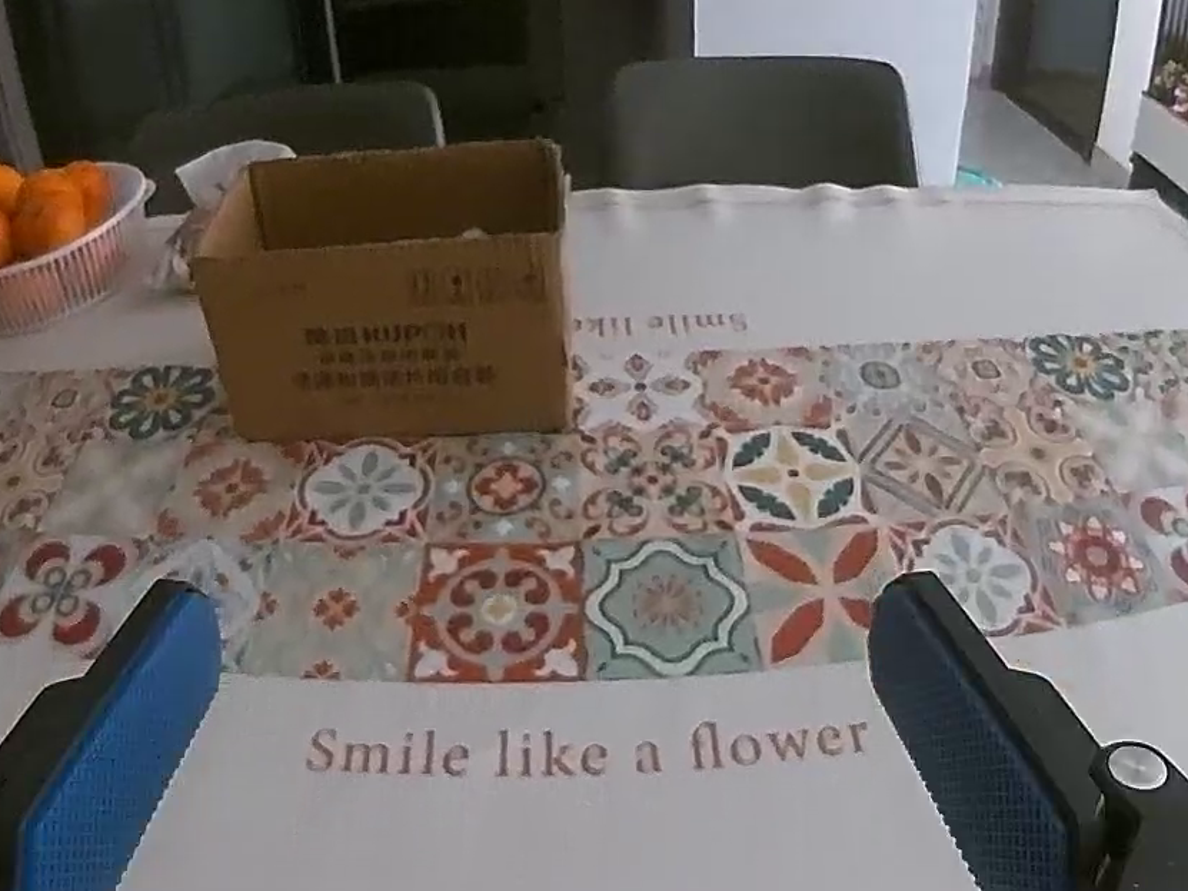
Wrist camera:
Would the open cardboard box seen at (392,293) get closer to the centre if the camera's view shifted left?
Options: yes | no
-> yes
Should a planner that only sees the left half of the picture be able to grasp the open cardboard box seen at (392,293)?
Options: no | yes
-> yes
